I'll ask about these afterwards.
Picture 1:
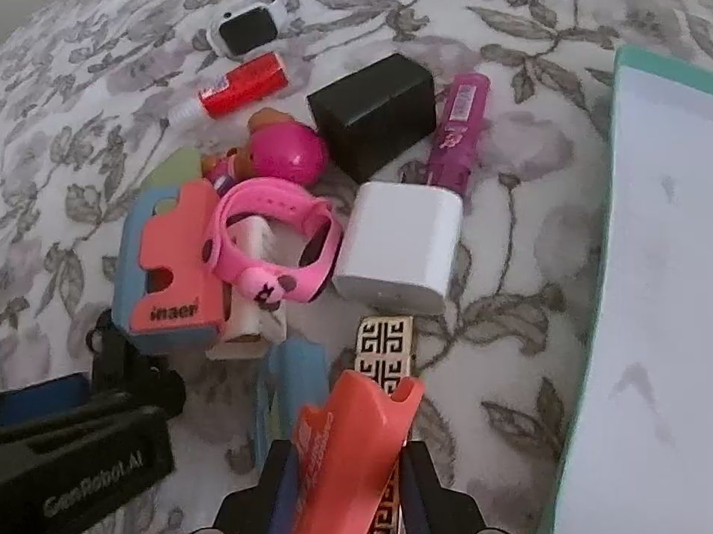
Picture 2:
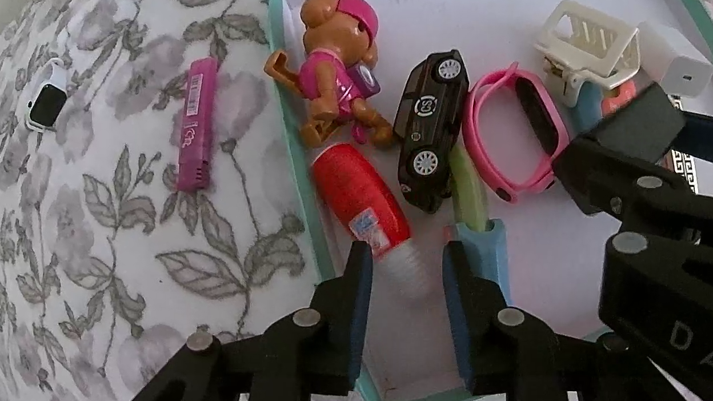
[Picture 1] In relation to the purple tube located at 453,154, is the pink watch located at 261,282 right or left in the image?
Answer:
left
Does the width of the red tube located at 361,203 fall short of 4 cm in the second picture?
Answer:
yes
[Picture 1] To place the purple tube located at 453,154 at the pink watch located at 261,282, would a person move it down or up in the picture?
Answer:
down
